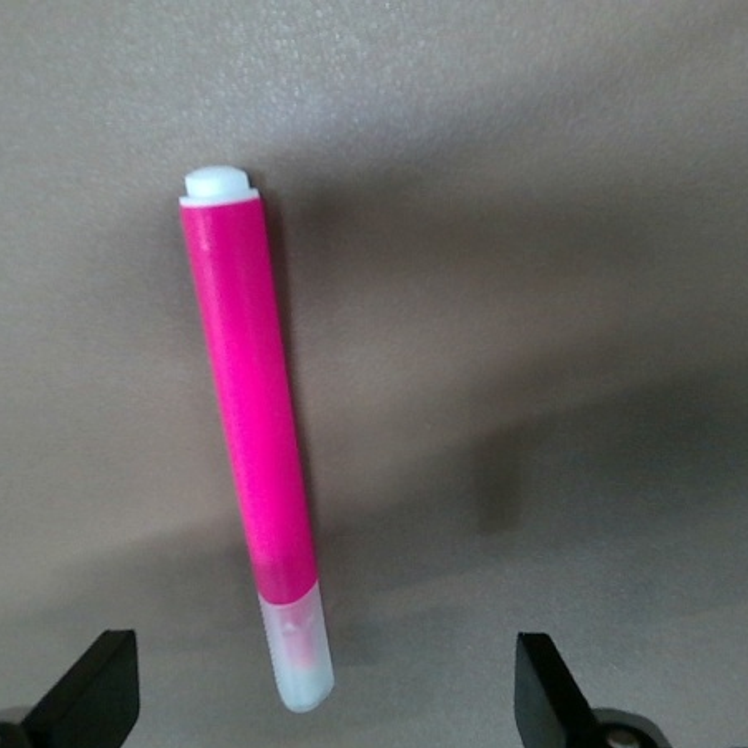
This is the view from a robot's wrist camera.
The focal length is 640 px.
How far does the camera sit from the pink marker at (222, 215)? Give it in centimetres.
About 11.8 cm.
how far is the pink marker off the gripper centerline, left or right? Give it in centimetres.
1.7 cm left.
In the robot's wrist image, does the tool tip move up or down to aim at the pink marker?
Up.
